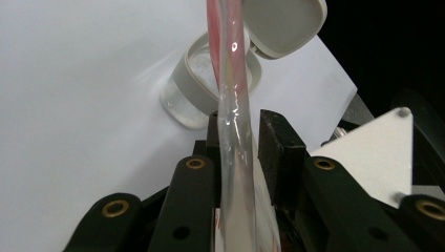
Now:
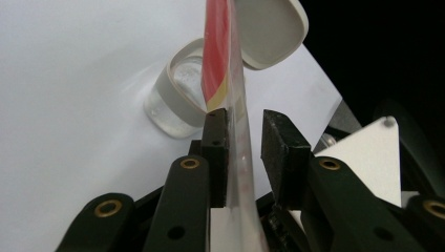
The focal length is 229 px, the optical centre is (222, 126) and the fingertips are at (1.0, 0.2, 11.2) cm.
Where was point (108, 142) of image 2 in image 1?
[126, 134]
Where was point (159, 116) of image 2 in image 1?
[175, 107]
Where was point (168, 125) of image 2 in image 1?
[184, 116]
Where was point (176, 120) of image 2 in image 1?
[193, 110]
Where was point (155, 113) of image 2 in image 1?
[171, 105]
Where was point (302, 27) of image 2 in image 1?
[321, 12]
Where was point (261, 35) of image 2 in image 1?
[278, 22]
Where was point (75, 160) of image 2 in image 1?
[93, 152]
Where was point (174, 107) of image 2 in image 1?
[191, 98]
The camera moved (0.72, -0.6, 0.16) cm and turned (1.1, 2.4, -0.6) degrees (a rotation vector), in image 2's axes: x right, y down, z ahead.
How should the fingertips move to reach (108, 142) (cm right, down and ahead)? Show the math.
In image 1: (126, 134)
Lens distortion: small
Without the rotation = (126, 134) rotated by (-1.1, -2.4, 0.6) degrees = (114, 138)
Shift in x = 114 - 108 = 6 px, too small to triangulate
Depth by eye ≈ 25.4 cm
Right of the camera = (x - centre x) × depth / focal length = (108 - 222) × 25.4 / 229 = -12.6 cm
Down from the camera = (y - centre y) × depth / focal length = (142 - 126) × 25.4 / 229 = 1.8 cm
Offset = (right, down, depth) - fingertips = (-12.6, 1.8, 25.4) - (1.0, 0.2, 11.2) = (-13.6, 1.6, 14.2) cm
Between the fingers? no
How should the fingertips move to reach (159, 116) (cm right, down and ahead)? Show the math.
In image 1: (175, 107)
Lens distortion: small
Without the rotation = (175, 107) rotated by (-1.1, -2.4, 0.6) degrees = (165, 111)
Shift in x = 165 - 159 = 6 px, too small to triangulate
Depth by eye ≈ 27.3 cm
Right of the camera = (x - centre x) × depth / focal length = (159 - 222) × 27.3 / 229 = -7.5 cm
Down from the camera = (y - centre y) × depth / focal length = (116 - 126) × 27.3 / 229 = -1.2 cm
Offset = (right, down, depth) - fingertips = (-7.5, -1.2, 27.3) - (1.0, 0.2, 11.2) = (-8.5, -1.4, 16.1) cm
Between the fingers? no
